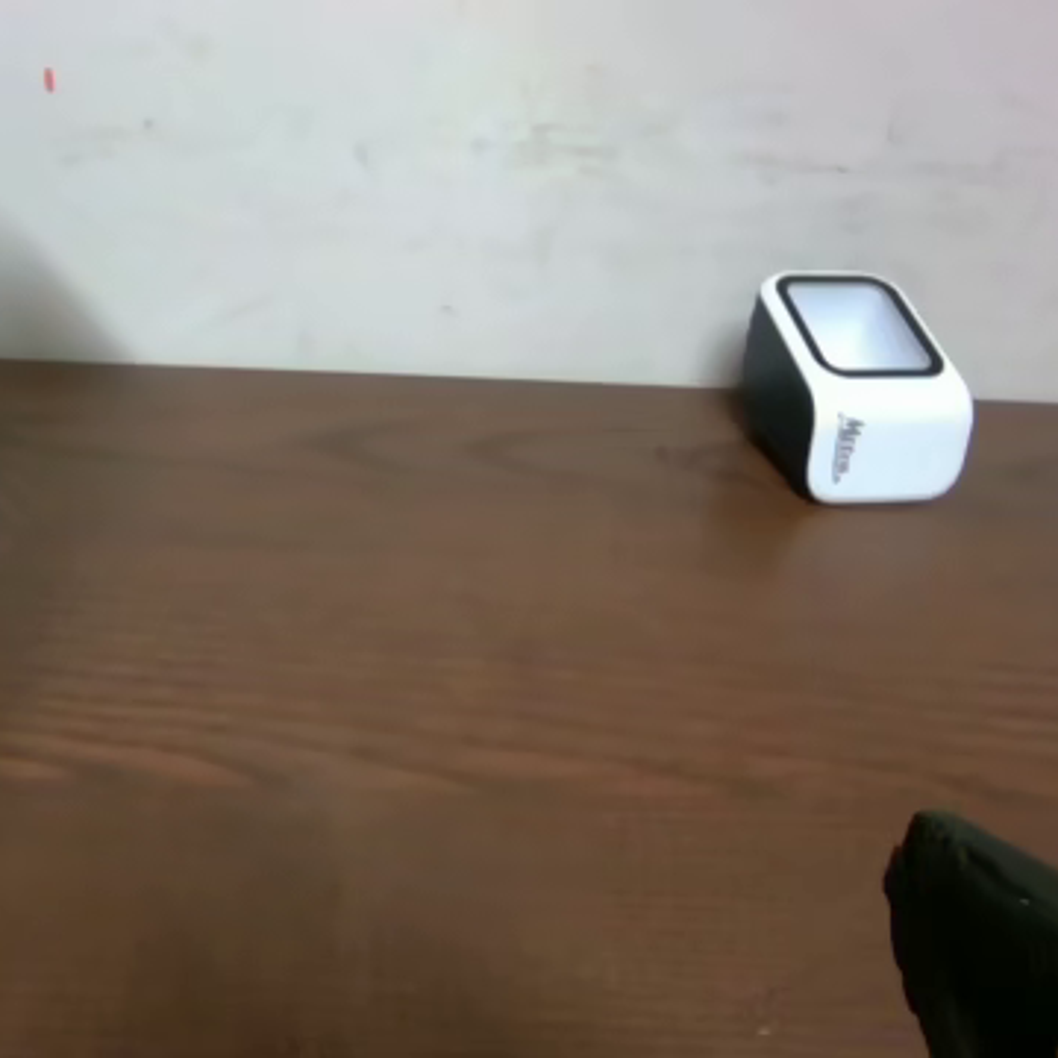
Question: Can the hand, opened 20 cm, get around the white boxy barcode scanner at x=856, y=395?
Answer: Yes

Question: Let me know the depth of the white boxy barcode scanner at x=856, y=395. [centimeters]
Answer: 45.9

